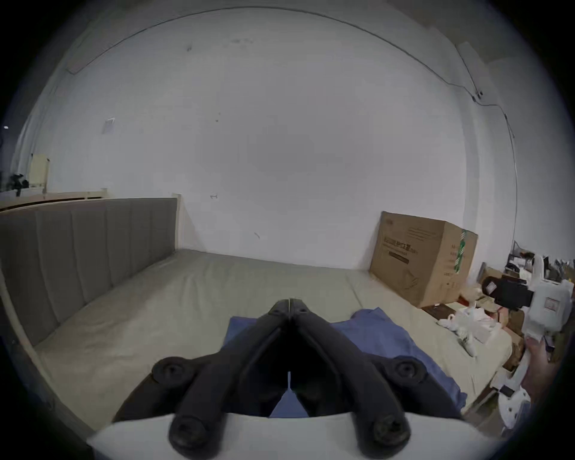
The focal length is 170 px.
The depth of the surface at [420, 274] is 75.7cm.
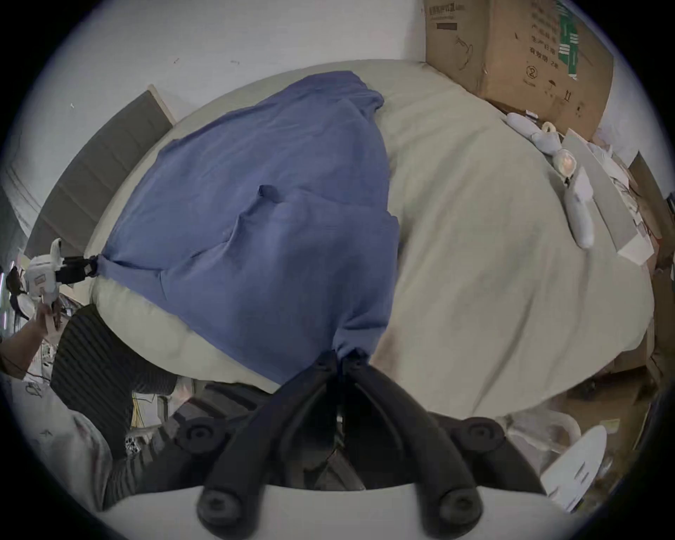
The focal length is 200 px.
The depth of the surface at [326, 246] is 15.2cm.
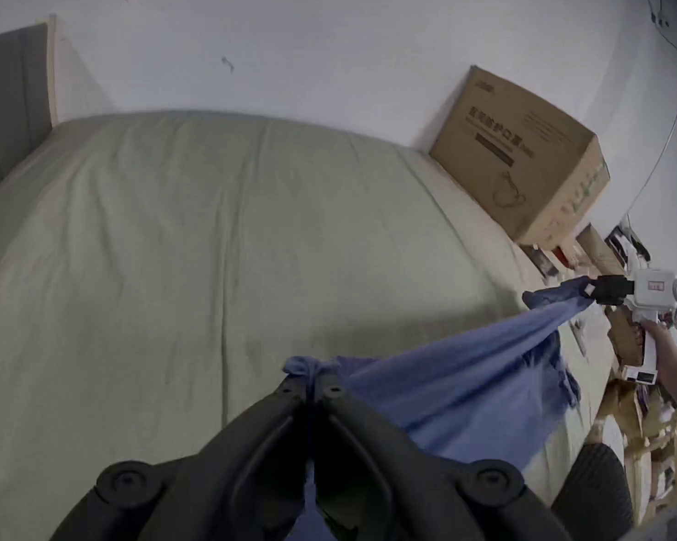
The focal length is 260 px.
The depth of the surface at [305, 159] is 59.0cm.
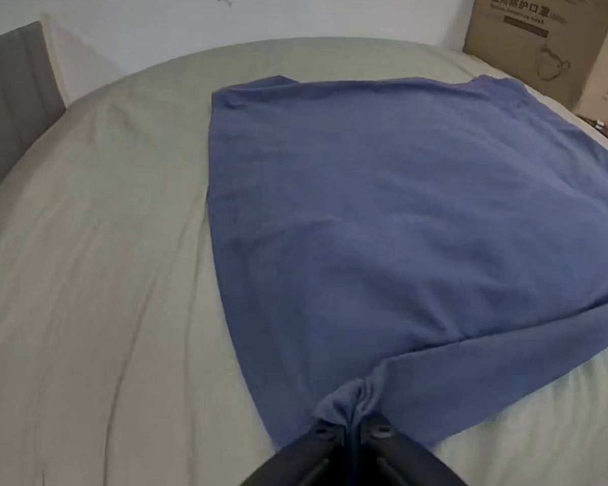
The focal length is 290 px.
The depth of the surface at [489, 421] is 11.1cm.
